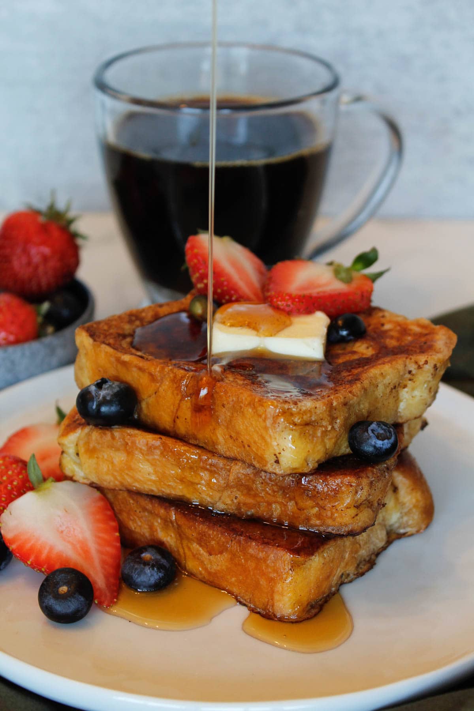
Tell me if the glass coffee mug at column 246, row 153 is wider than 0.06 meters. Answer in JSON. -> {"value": true}
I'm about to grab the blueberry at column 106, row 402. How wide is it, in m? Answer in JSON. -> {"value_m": 0.017}
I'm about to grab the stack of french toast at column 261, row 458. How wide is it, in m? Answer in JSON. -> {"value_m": 0.099}
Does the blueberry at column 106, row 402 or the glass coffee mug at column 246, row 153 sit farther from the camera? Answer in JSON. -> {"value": "glass coffee mug"}
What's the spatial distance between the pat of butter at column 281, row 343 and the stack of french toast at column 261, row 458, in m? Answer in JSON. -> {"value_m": 0.037}
